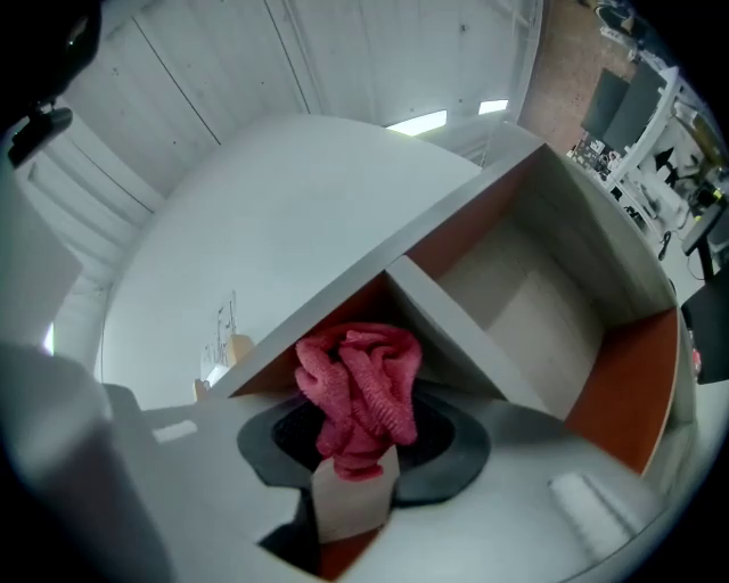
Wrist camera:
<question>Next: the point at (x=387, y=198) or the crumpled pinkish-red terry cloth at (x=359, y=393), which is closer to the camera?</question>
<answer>the crumpled pinkish-red terry cloth at (x=359, y=393)</answer>
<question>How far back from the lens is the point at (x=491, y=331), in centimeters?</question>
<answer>17.6 cm</answer>
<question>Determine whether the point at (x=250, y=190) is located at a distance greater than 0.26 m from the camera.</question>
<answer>yes</answer>
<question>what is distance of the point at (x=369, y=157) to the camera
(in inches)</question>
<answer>12.7 in</answer>
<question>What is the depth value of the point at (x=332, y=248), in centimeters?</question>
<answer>24.9 cm</answer>
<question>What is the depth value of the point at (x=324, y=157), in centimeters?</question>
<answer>35.7 cm</answer>
